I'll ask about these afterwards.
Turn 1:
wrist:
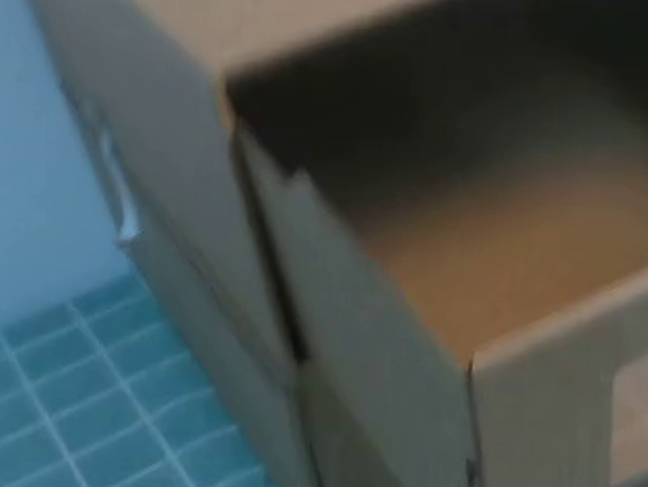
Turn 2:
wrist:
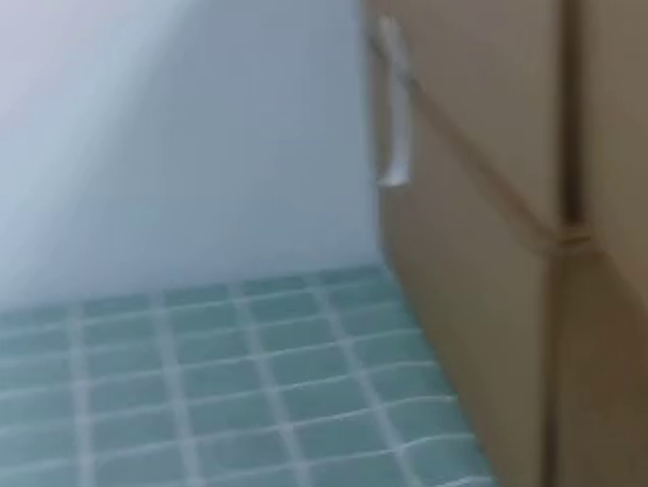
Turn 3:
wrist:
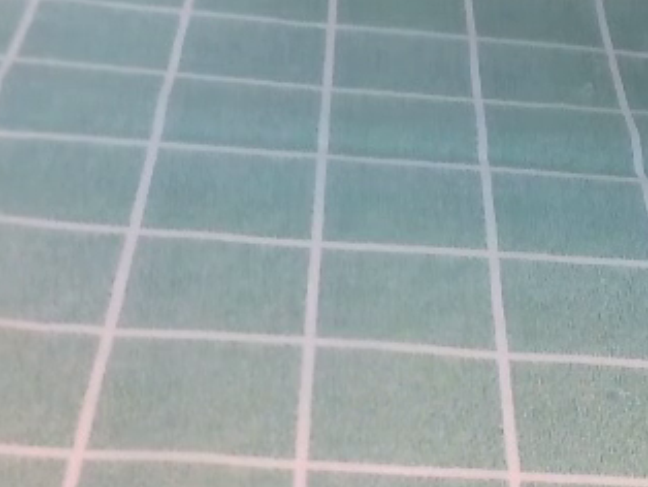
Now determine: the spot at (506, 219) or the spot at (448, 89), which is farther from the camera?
The spot at (448, 89).
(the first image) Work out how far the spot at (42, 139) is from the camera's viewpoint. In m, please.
0.748 m.
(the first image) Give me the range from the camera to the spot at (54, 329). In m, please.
0.788 m.
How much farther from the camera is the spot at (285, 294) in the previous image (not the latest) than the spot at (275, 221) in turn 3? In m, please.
0.400 m.
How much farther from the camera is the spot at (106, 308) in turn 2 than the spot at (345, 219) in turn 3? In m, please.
0.404 m.
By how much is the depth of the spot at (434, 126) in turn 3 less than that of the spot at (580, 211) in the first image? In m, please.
0.202 m.
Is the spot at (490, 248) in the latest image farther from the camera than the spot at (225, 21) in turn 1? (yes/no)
No.
